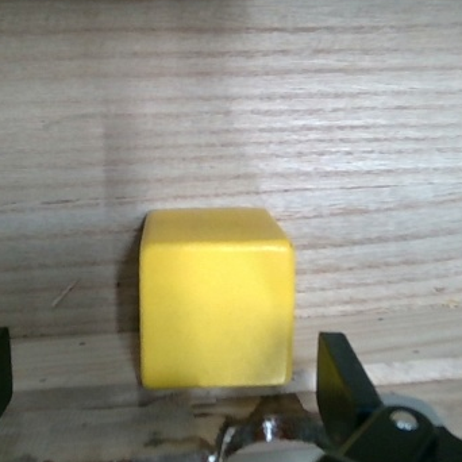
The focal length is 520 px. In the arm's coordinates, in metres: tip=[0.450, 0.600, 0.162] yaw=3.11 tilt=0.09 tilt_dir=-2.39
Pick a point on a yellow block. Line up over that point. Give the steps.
Yellow block: at (216, 266)
Spot straight below the gripper: (168, 336)
Offset right in the picture ≈ 0.016 m
Offset up in the picture ≈ 0.023 m
Picture right, in the arm's axes = (cos(yaw), sin(yaw)) = (cos(3.11), sin(3.11)) = (-1.000, 0.032)
Picture up, in the arm's axes = (-sin(yaw), cos(yaw)) = (-0.032, -1.000)
Move = offset right × picture right + offset up × picture up = 0.016 × (-1.000, 0.032) + 0.023 × (-0.032, -1.000) = (-0.017, -0.022) m
New position = tip + move = (0.450, 0.600) + (-0.017, -0.022) = (0.433, 0.578) m
Distance to move = √((-0.017)² + (-0.022)²) = 0.028 m
Lined up to begin with (within 0.02 m)? 0.028 ≥ 0.02, so no
